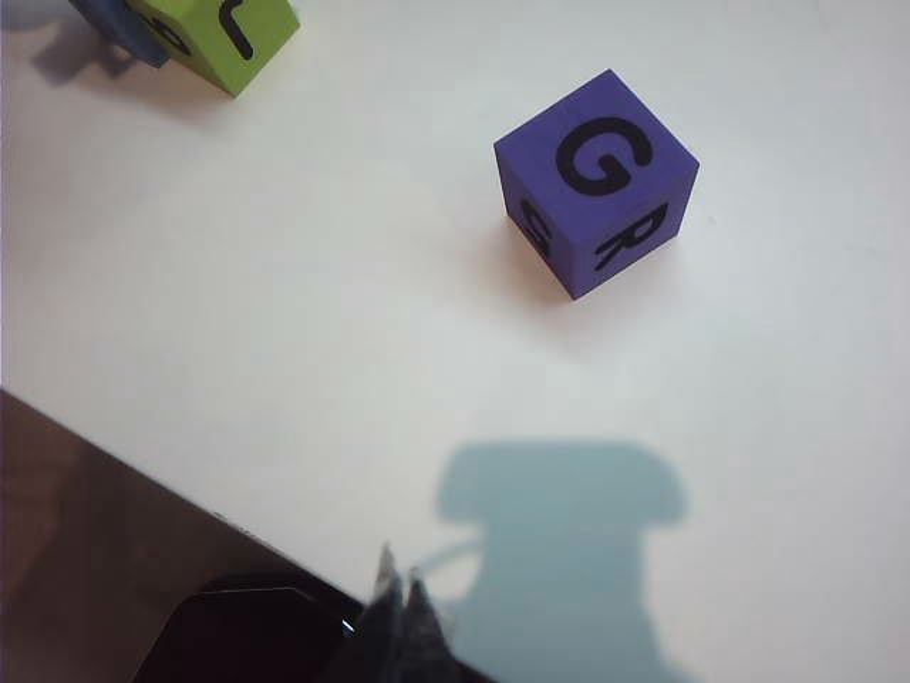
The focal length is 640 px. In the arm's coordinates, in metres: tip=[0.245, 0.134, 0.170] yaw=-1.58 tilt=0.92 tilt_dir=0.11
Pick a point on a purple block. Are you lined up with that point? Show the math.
Purple block: pixel (599, 178)
Going straight down, the gripper lands at: (503, 590)
Gap right in the image ≈ 0.039 m
Gap up in the image ≈ 0.129 m
Image right, in the arm's axes = (cos(yaw), sin(yaw)) = (cos(-1.58), sin(-1.58)) = (-0.009, -1.000)
Image up, in the arm's axes = (-sin(yaw), cos(yaw)) = (1.000, -0.009)
Move = gap right · image right + gap up · image up = 0.039 · (-0.009, -1.000) + 0.129 · (1.000, -0.009) = (0.129, -0.040) m
Target = tip + move = (0.245, 0.134) + (0.129, -0.040) = (0.374, 0.094) m
Distance to move = √(0.129² + (-0.040)²) = 0.135 m
Lined up (within 0.02 m)? 0.135 ≥ 0.02, so no
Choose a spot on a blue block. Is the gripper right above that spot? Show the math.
Blue block: pixel (121, 22)
Going straight down, the gripper lands at: (503, 590)
Gap right in the image ≈ -0.175 m
Gap up in the image ≈ 0.246 m
Image right, in the arm's axes = (cos(yaw), sin(yaw)) = (cos(-1.58), sin(-1.58)) = (-0.009, -1.000)
Image up, in the arm's axes = (-sin(yaw), cos(yaw)) = (1.000, -0.009)
Move = gap right · image right + gap up · image up = -0.175 · (-0.009, -1.000) + 0.246 · (1.000, -0.009) = (0.248, 0.173) m
Target = tip + move = (0.245, 0.134) + (0.248, 0.173) = (0.493, 0.307) m
Distance to move = √(0.248² + 0.173²) = 0.302 m
Lined up (within 0.02 m)? 0.302 ≥ 0.02, so no
